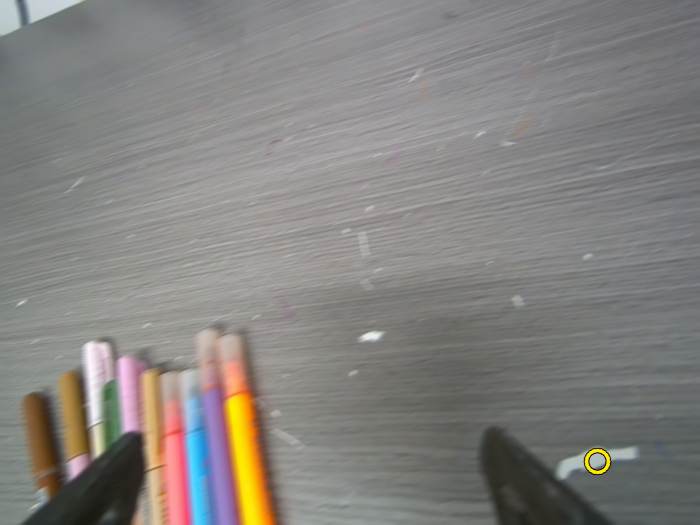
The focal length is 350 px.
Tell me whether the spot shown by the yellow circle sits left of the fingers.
No.
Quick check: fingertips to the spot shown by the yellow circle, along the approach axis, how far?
3.7 cm from the fingertips.
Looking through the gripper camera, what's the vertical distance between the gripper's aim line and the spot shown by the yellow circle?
Move 6.2 cm down.
